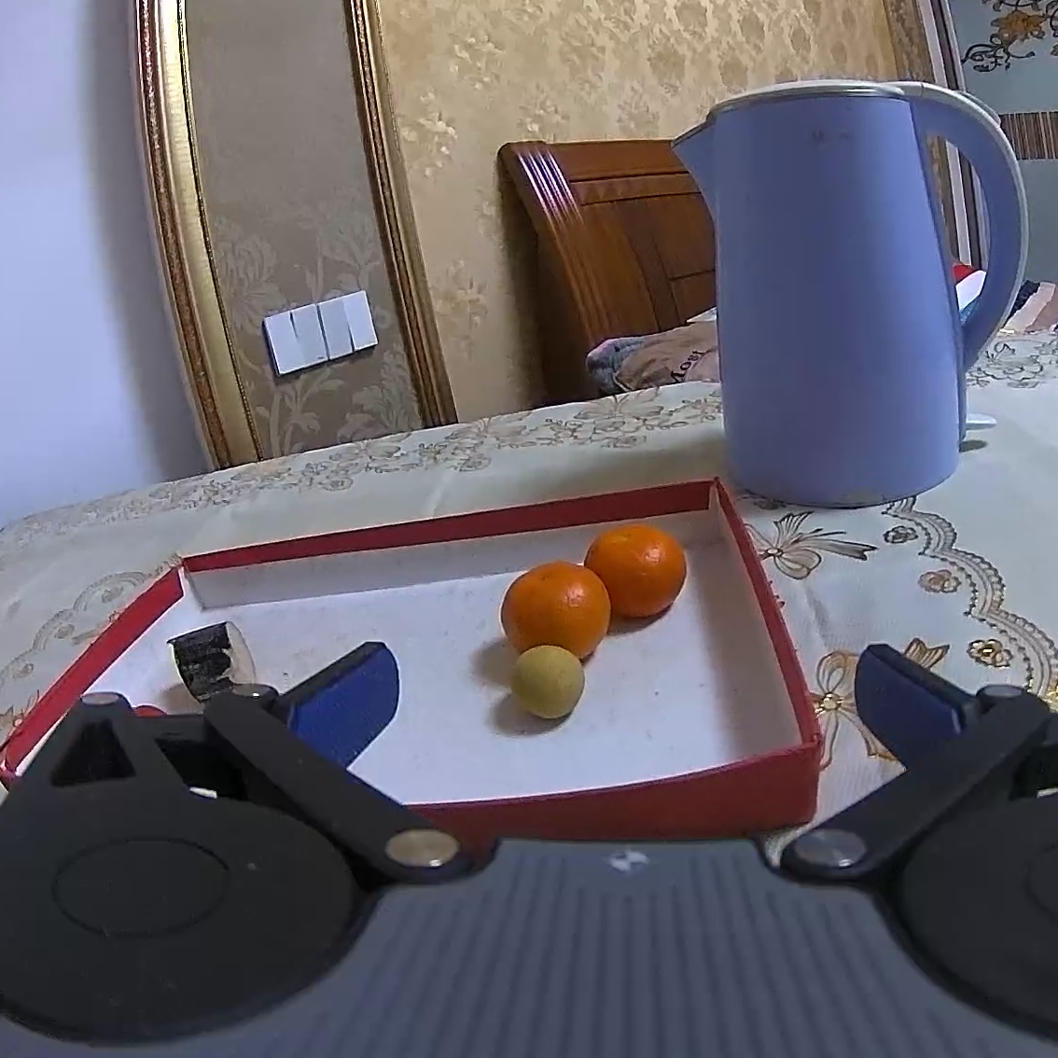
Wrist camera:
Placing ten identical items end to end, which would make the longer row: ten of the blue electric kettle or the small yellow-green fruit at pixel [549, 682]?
the blue electric kettle
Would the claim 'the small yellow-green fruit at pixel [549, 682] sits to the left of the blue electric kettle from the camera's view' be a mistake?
no
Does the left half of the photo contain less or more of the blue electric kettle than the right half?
less
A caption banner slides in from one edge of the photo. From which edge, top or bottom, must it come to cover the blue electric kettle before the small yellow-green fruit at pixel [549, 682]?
top
